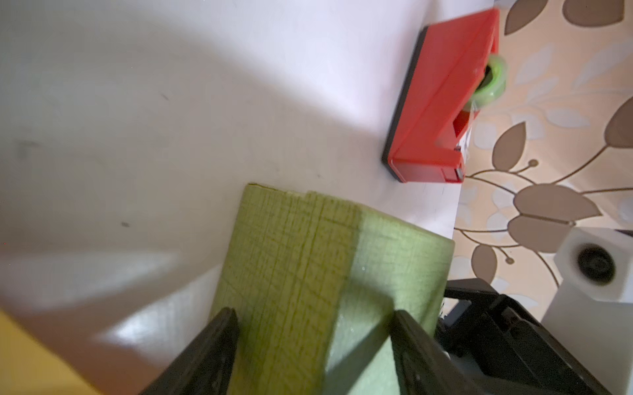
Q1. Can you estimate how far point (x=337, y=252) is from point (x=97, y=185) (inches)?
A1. About 3.5 in.

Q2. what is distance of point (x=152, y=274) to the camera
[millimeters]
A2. About 97 mm.

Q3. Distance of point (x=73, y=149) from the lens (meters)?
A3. About 0.073 m.

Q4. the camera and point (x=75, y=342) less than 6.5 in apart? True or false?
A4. True.

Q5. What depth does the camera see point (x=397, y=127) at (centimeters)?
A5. About 22.2 cm.

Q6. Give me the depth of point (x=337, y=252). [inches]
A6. About 2.8 in.

